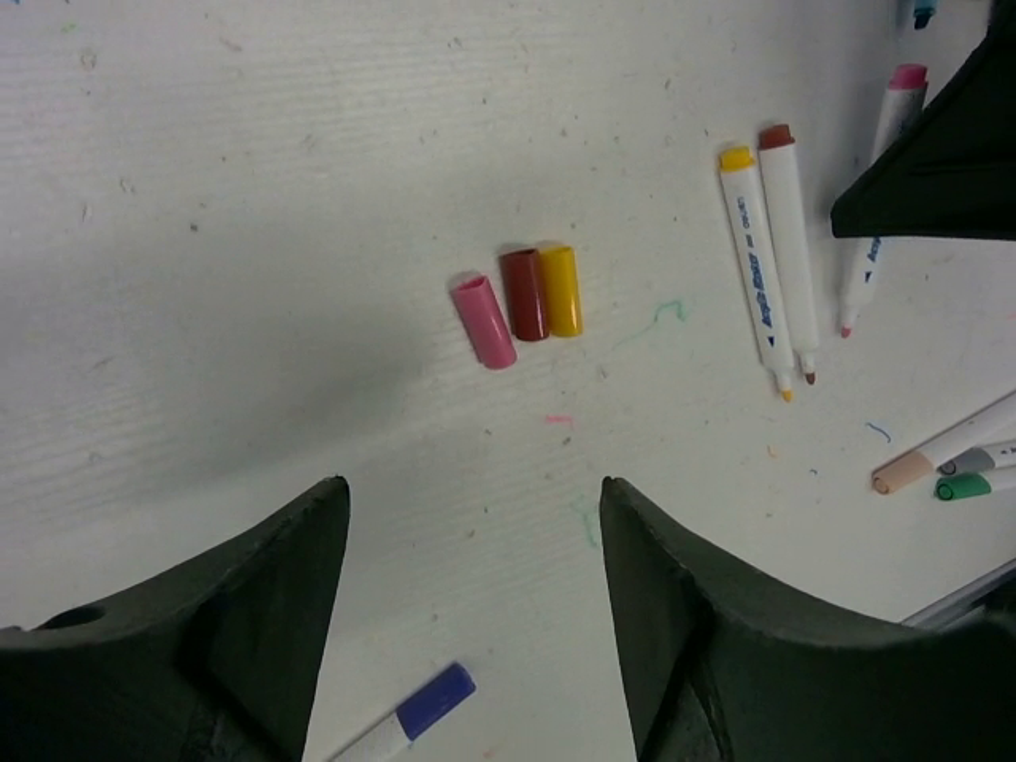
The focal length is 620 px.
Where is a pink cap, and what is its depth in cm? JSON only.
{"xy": [473, 297], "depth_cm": 20.2}
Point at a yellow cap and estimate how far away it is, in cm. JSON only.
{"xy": [735, 159], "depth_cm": 22.8}
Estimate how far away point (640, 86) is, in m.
0.21
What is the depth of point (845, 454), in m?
0.31
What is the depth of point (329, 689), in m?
0.23
